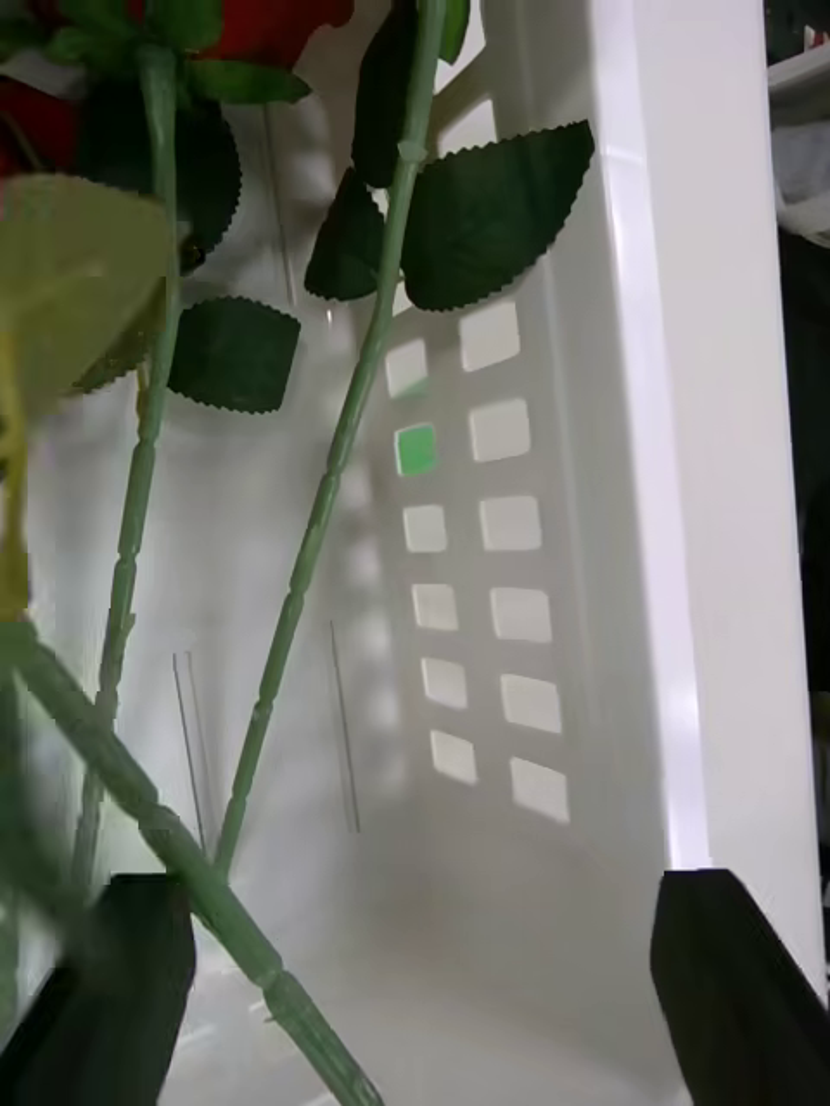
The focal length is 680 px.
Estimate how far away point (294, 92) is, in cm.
17.6
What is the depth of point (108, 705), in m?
0.188
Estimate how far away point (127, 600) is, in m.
0.190
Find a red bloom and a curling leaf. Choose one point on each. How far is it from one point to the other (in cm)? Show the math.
Red bloom: at (263, 31), depth ≈ 15.9 cm
Curling leaf: at (466, 228), depth ≈ 16.4 cm
Difference across the image ≈ 6.6 cm
Depth difference = 16.4 - 15.9 = 0.5 cm
Total distance = √(difference across the image² + depth difference²) = √(6.6² + 0.5²) = 6.6 cm
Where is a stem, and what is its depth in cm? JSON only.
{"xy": [414, 147], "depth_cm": 14.9}
